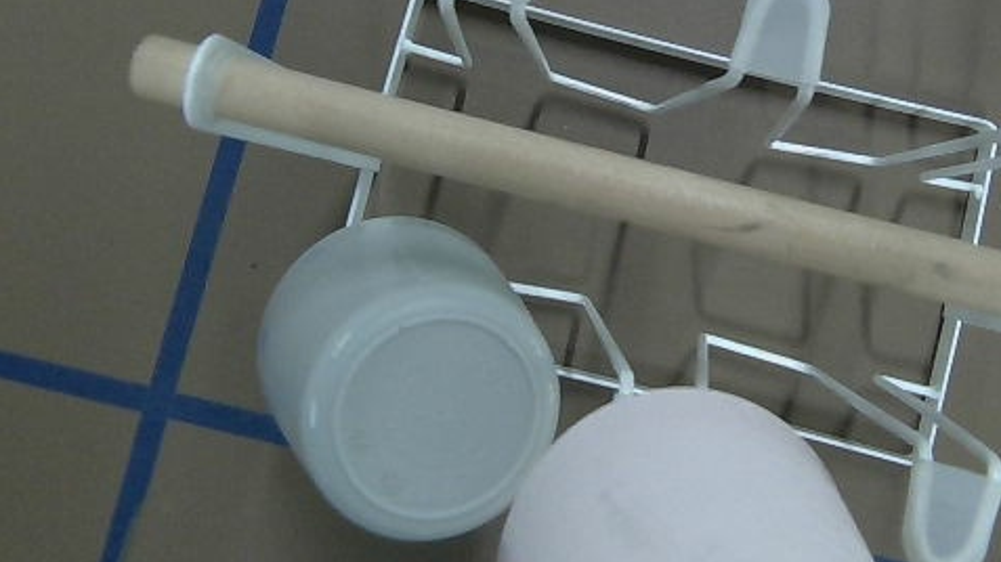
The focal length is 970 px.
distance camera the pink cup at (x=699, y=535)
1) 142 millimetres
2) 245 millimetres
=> 1
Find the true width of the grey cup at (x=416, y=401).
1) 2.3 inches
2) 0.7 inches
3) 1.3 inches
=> 1
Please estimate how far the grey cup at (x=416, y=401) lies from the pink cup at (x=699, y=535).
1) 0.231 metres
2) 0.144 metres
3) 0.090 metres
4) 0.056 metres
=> 3
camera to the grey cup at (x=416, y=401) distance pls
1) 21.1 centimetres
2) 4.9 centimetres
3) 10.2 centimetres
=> 1
